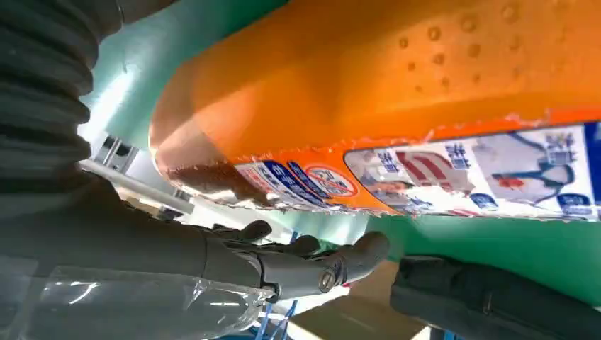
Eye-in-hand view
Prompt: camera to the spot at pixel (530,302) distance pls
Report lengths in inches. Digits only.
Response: 15.7

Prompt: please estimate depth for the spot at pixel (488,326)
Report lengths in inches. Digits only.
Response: 15.6

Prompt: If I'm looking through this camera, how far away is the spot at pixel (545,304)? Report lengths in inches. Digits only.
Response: 15.9

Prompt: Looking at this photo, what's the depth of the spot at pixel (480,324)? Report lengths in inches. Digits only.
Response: 15.8

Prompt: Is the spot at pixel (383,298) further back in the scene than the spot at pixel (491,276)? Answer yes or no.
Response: Yes

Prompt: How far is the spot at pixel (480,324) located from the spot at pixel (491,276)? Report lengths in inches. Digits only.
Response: 2.6

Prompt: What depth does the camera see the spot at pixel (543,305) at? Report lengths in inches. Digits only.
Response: 15.8

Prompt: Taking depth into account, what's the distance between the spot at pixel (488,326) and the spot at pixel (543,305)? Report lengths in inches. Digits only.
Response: 3.2

